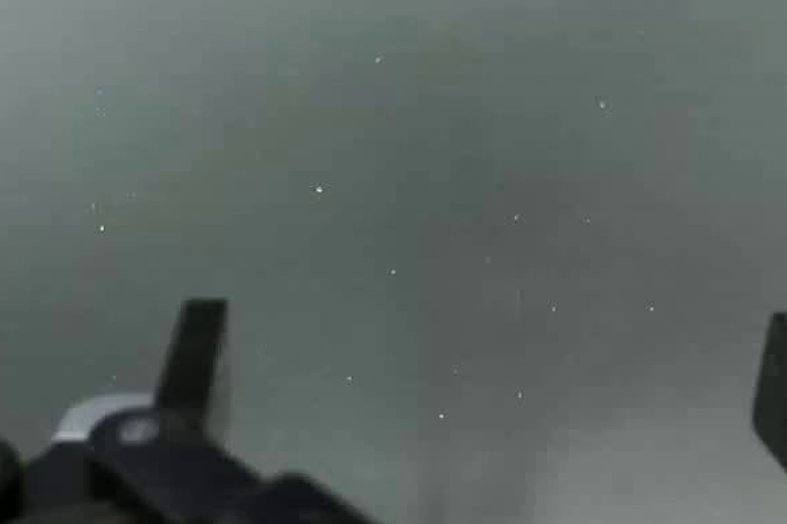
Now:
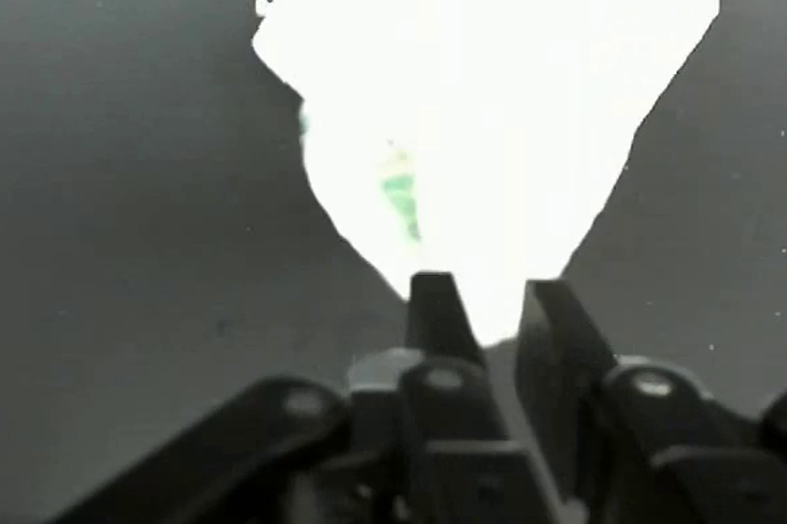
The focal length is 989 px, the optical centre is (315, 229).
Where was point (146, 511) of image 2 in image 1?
on the gripper
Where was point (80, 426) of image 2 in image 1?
out of view
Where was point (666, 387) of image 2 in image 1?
on the gripper
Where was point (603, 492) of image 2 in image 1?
on the gripper
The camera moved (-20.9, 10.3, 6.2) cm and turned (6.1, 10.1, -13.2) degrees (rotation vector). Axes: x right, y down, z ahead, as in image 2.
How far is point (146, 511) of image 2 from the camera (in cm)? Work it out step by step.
Match in image 1: it moves with the camera, so can't triangulate
Depth by eye: about 9.9 cm
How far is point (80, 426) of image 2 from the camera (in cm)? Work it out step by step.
Match in image 1: out of view, so can't triangulate
Depth by eye: about 50.0 cm
